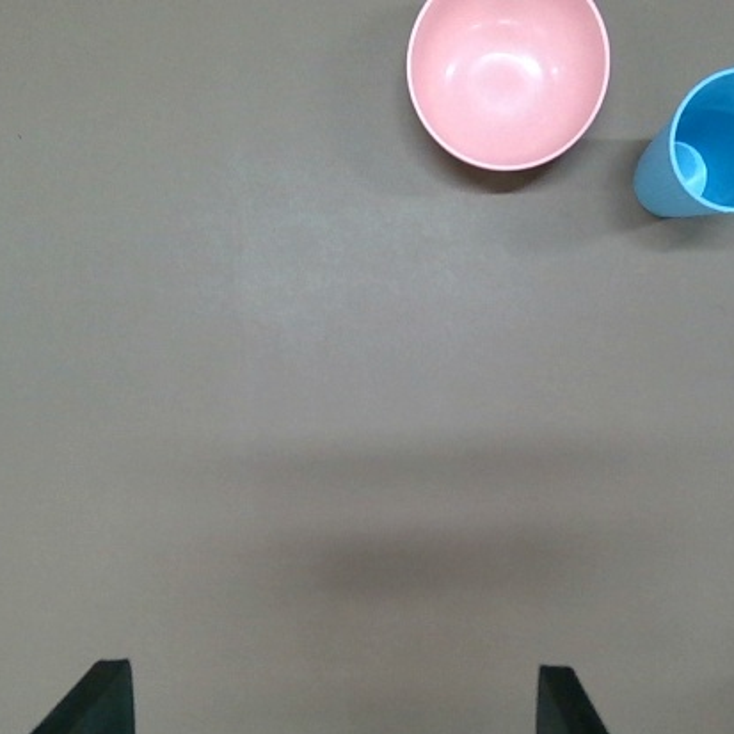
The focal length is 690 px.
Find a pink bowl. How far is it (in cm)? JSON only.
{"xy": [507, 75], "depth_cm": 49.6}
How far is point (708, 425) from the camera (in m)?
0.542
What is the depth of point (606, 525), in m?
0.554
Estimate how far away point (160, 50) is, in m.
0.508
